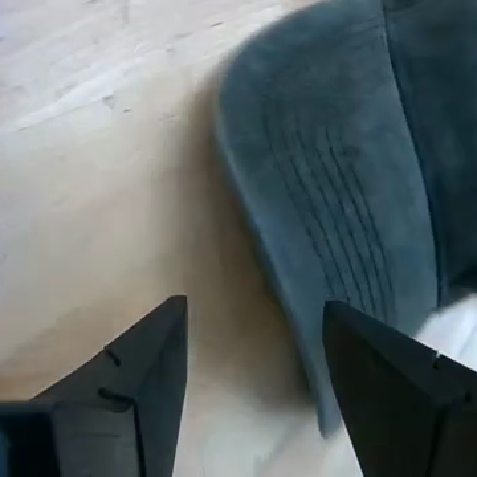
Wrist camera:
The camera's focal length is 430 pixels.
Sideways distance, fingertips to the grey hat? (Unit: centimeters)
The sideways correction needed to align the end effector with the grey hat is 3.3 cm right.
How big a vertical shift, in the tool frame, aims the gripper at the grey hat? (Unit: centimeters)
Aligning the fingers with the grey hat, as seen in the wrist camera, takes a vertical move of 3.7 cm up.
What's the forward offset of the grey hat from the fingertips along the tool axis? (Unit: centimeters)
Measured along the approach axis, the fingertips are short of the grey hat by 4.3 cm.
